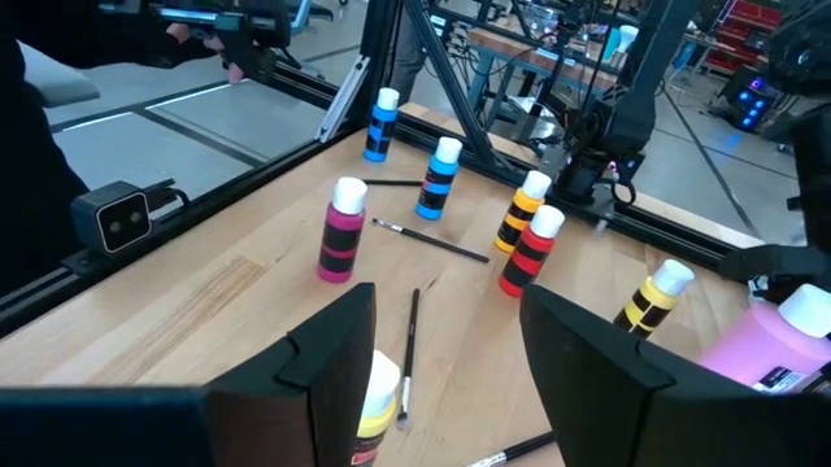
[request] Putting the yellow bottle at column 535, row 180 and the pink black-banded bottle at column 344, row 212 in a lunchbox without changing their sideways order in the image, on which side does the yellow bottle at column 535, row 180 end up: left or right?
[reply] right
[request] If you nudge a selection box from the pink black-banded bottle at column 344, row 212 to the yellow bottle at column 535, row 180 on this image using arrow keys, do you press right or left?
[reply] right
